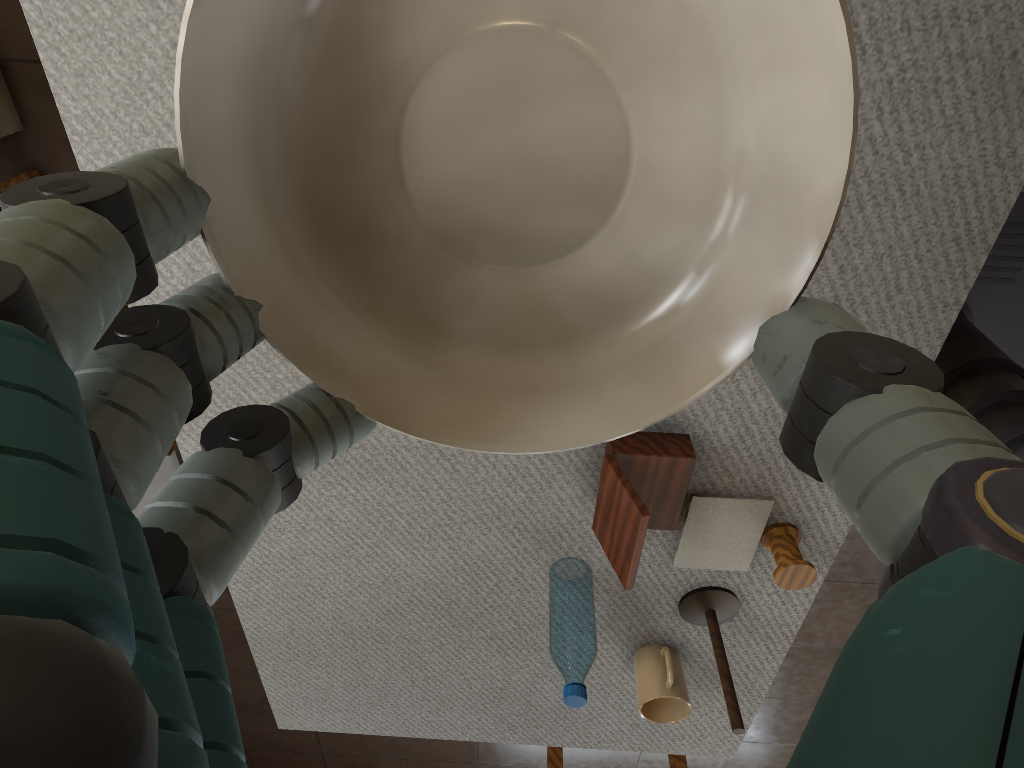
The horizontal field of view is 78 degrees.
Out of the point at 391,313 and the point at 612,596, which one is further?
the point at 612,596

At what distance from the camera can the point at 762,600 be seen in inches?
41.72

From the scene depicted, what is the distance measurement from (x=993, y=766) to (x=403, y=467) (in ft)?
2.87

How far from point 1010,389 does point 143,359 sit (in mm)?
1249

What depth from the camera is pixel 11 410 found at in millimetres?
81

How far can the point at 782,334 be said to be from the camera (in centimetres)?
18.4

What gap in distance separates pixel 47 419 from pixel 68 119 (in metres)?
0.75

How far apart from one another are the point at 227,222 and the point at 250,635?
120.2 cm

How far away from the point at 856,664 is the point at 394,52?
0.629 ft

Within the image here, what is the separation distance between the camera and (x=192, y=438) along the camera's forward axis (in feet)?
2.98

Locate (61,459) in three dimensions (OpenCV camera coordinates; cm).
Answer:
(-5.7, 1.0, 8.0)

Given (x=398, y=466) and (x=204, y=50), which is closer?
(x=204, y=50)

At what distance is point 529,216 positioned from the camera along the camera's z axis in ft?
0.72

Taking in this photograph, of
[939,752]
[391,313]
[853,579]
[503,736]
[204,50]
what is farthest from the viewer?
[853,579]

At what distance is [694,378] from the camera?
208 millimetres

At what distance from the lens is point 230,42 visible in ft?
0.54

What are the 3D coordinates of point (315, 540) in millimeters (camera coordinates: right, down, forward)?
(-318, 253, 1023)

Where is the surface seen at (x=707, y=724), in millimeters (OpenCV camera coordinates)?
(401, 699, 1299)

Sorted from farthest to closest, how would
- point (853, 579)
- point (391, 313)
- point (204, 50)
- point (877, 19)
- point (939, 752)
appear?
point (853, 579), point (877, 19), point (391, 313), point (204, 50), point (939, 752)

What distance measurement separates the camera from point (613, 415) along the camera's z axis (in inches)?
8.58

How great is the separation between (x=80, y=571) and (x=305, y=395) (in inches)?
5.64

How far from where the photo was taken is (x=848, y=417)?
0.495ft
